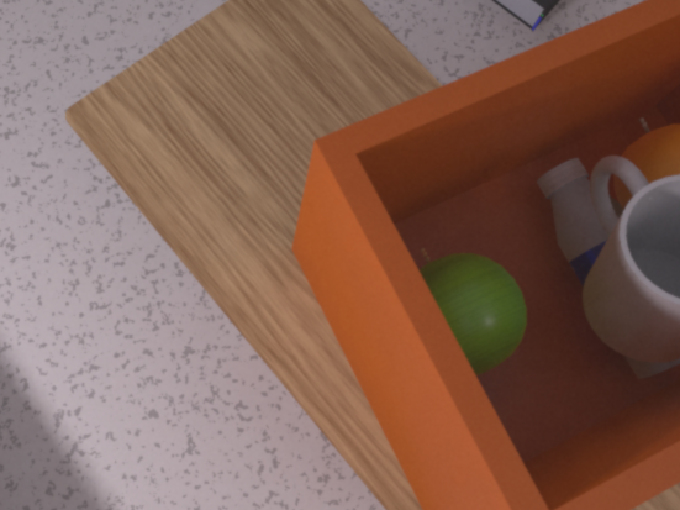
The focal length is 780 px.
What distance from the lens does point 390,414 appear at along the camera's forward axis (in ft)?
1.476

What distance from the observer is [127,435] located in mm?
470

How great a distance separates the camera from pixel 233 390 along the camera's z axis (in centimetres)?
48.6

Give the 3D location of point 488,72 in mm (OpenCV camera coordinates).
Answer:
(70, -87, 376)

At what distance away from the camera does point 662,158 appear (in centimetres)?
45.9

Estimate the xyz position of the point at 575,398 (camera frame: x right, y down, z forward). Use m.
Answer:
(0.150, 0.091, 0.508)

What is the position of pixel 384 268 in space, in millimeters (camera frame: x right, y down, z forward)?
(19, 6, 341)

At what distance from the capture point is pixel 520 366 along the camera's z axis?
510 millimetres

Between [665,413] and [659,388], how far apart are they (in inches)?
4.09

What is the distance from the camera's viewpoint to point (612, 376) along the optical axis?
51.5 centimetres

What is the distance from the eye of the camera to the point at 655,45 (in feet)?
1.408

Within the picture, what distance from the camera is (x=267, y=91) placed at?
0.548 meters

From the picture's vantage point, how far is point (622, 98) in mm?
507

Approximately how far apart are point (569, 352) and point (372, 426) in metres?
0.139
